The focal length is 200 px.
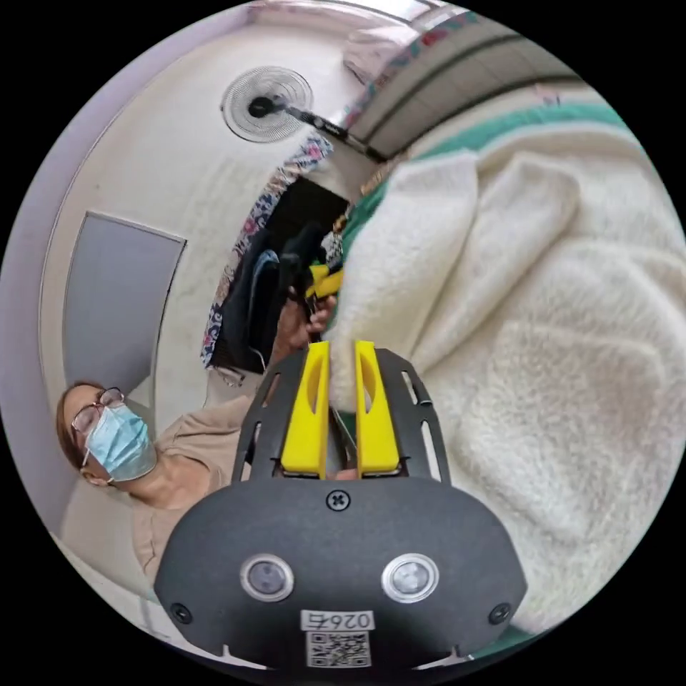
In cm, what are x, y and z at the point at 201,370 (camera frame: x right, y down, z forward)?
(-111.4, 17.4, 130.6)

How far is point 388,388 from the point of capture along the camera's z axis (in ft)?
0.284

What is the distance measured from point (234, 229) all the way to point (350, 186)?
80.7 cm

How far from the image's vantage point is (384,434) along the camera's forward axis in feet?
0.226

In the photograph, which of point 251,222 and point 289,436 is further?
point 251,222

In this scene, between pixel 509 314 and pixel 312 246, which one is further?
pixel 312 246

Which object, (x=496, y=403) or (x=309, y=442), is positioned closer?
(x=309, y=442)

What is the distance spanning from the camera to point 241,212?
3.386ft

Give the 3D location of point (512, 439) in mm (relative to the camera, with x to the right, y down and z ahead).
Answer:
(135, 75, 121)

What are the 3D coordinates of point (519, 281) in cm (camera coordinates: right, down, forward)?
(16.5, -6.3, 14.4)

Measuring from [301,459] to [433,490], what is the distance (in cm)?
4.2

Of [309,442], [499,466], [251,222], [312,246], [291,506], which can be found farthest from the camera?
[251,222]

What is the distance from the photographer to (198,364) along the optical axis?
4.210ft

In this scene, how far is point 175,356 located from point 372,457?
1.727 m

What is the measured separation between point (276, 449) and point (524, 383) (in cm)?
18.5

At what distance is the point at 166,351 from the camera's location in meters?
1.158

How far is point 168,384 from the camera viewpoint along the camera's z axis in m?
1.232

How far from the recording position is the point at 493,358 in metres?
0.158

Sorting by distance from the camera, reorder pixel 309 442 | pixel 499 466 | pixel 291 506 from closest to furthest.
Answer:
pixel 291 506 → pixel 309 442 → pixel 499 466

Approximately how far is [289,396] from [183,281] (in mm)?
1537

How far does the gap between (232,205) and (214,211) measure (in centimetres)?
12.7

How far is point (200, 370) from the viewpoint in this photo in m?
1.304

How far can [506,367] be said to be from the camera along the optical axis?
0.145 m
